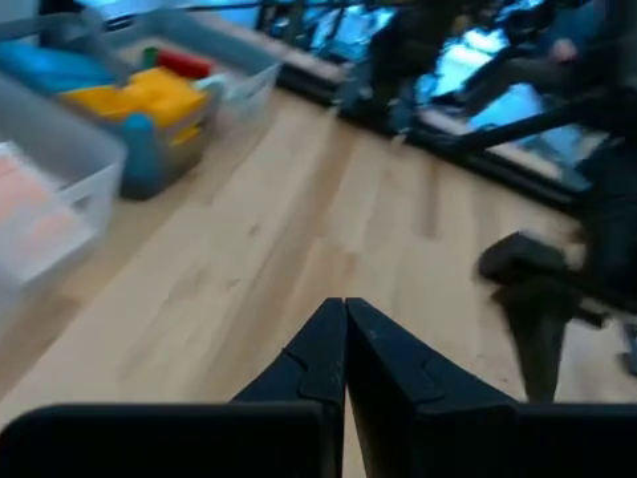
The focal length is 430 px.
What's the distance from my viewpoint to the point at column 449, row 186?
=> 61 centimeters.
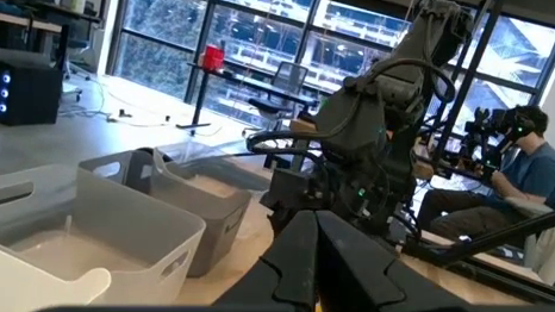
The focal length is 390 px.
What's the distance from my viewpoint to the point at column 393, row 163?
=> 63 centimeters.
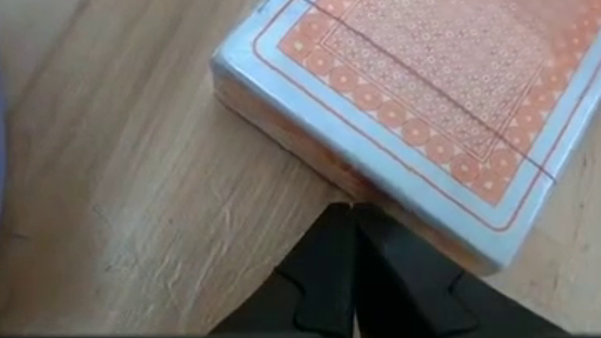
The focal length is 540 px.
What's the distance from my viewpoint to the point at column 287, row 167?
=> 12 centimeters.
